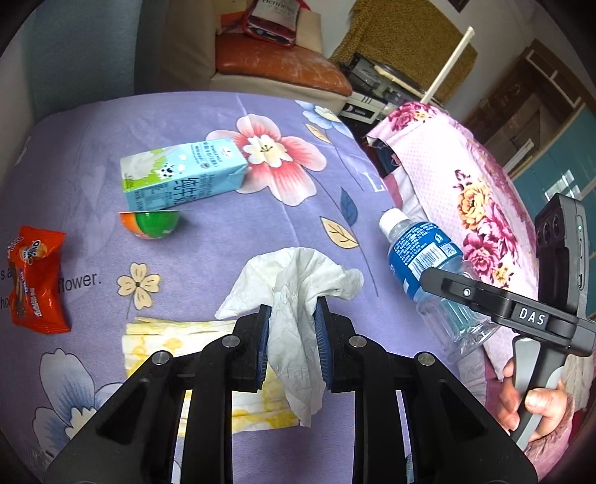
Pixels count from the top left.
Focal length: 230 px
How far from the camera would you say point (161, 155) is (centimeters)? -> 17.9 centimeters
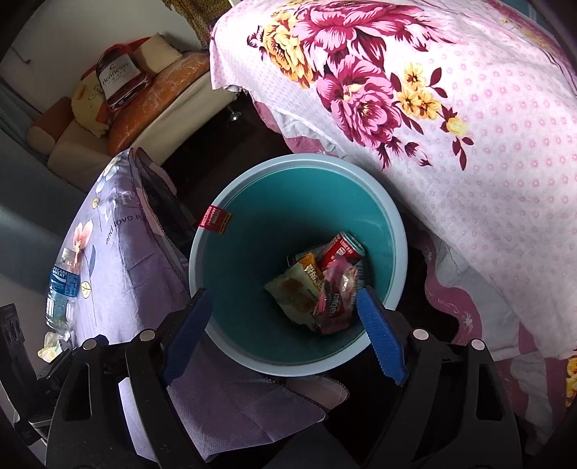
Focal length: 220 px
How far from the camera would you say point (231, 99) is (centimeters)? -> 92.9 centimeters
